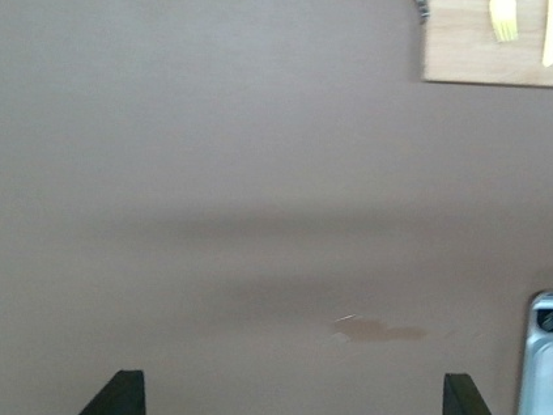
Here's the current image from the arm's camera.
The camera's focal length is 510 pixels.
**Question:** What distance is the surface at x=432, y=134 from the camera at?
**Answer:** 541 mm

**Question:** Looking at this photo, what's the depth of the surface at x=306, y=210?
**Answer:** 552 mm

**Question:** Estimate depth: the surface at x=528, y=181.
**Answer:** 556 mm

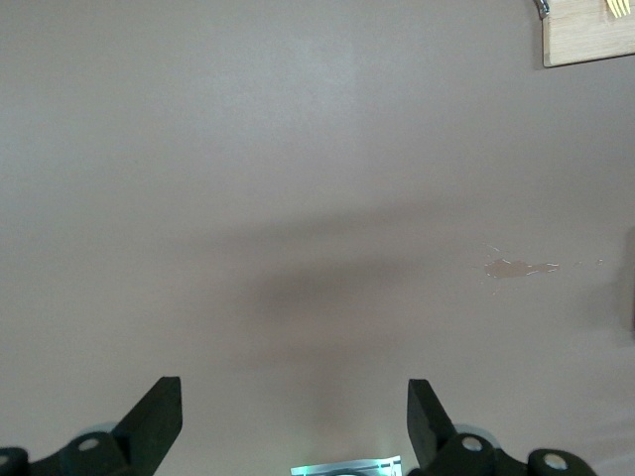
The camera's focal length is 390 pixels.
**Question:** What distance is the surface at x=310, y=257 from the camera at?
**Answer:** 573 mm

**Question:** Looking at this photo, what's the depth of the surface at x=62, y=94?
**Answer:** 507 mm

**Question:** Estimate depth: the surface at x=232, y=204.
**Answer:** 550 mm

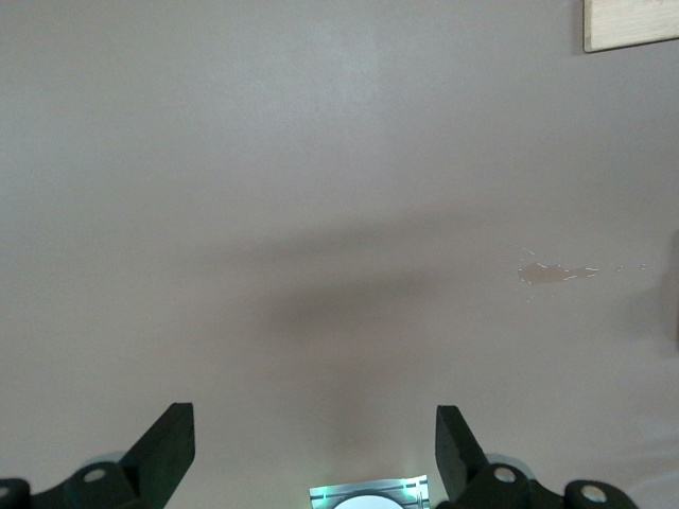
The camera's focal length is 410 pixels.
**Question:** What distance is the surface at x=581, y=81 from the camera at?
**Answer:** 505 mm

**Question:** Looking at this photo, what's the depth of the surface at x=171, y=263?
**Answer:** 563 mm

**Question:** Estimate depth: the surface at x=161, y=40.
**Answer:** 484 mm

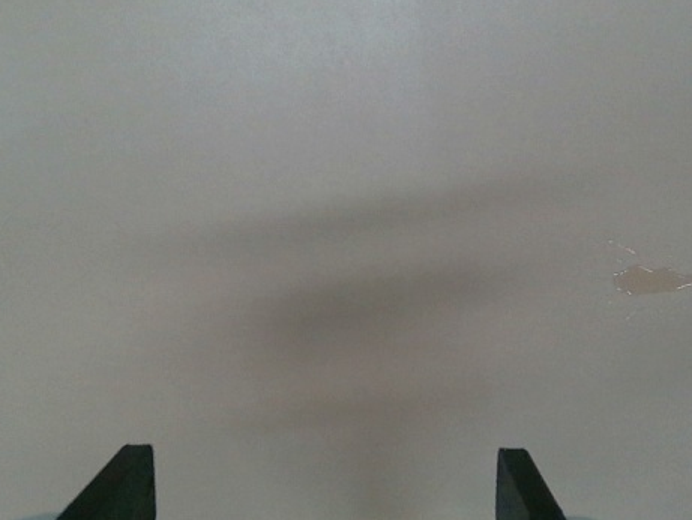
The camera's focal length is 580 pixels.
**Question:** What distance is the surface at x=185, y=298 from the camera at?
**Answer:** 588 mm

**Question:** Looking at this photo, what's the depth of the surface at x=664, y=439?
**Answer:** 627 mm

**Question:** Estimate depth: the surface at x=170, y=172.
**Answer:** 550 mm

